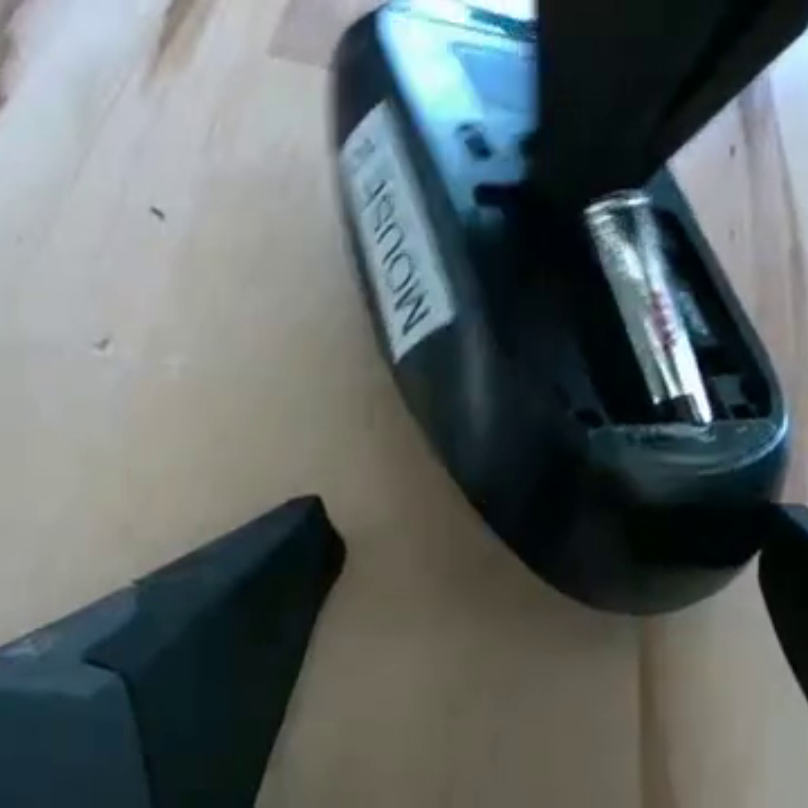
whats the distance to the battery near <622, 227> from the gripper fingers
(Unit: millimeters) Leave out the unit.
48
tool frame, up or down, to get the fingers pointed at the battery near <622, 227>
up
